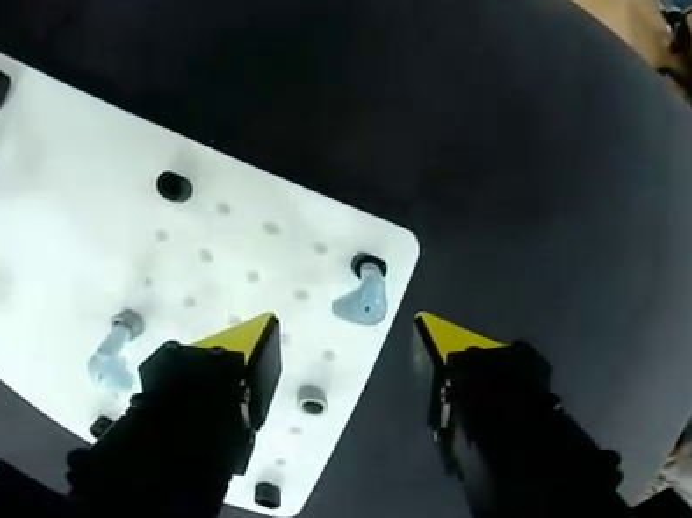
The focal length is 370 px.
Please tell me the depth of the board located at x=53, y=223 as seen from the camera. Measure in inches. Estimated at 5.0 in.
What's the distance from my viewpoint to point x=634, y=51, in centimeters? Depth: 17.3 cm.
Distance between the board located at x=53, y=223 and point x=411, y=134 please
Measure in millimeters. They're about 167 mm apart.
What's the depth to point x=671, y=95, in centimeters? Roughly 18.3 cm from the viewpoint.
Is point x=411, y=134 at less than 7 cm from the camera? no
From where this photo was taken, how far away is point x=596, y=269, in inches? The camera is 7.0 in from point x=596, y=269.
